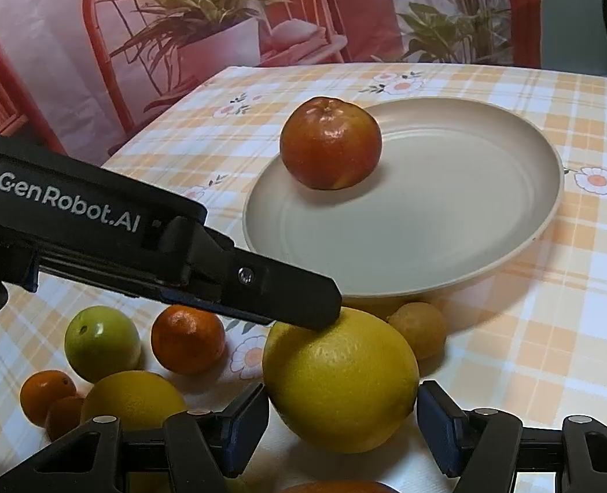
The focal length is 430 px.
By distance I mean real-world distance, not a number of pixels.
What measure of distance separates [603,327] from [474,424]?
122 millimetres

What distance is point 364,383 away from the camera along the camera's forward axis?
4.77 inches

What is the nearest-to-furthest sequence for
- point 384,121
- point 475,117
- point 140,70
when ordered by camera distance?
point 475,117 → point 384,121 → point 140,70

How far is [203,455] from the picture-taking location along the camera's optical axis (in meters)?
0.075

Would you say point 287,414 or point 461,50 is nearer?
point 287,414

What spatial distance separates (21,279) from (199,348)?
109mm

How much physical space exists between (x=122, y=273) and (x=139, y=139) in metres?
0.508

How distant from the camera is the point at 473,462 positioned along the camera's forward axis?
0.068 m

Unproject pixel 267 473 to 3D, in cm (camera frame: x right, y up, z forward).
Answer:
(-1.8, -9.9, 17.2)

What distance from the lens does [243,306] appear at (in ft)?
0.403

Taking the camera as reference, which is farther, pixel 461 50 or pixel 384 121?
pixel 461 50

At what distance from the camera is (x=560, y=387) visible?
0.152m

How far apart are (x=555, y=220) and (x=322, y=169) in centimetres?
14.6

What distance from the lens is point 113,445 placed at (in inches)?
2.88

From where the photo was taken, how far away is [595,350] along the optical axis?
0.156 m

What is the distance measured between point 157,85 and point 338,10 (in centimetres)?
34.5

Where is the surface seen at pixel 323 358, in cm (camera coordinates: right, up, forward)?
(0.6, -3.3, 12.4)

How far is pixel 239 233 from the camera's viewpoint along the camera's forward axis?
1.001 ft

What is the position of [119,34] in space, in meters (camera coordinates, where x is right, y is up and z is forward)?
(-0.302, 0.348, 0.595)

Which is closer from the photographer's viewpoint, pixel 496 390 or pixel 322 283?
pixel 322 283

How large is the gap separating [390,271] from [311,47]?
626mm

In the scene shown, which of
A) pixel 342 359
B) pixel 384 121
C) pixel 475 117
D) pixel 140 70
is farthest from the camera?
pixel 140 70

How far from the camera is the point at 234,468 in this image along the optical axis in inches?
3.62
